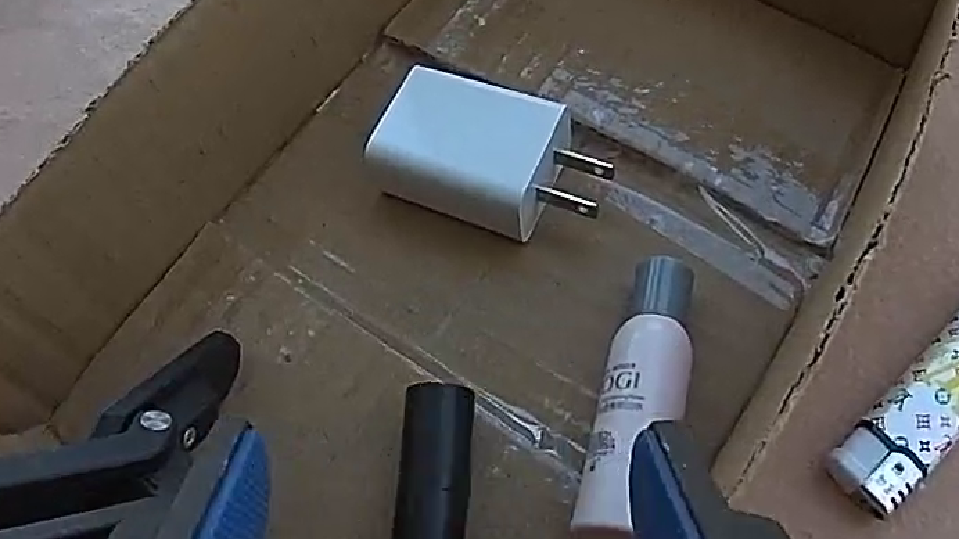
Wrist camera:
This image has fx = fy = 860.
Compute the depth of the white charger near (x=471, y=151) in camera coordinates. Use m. Around 0.222 m
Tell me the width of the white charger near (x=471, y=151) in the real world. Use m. Around 0.038 m
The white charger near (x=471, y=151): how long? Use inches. Around 2.5 in
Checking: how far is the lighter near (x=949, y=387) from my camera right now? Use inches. Around 7.4 in
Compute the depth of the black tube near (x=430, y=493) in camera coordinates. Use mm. Around 187 mm
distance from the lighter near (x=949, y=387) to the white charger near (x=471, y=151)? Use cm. Around 14.0 cm
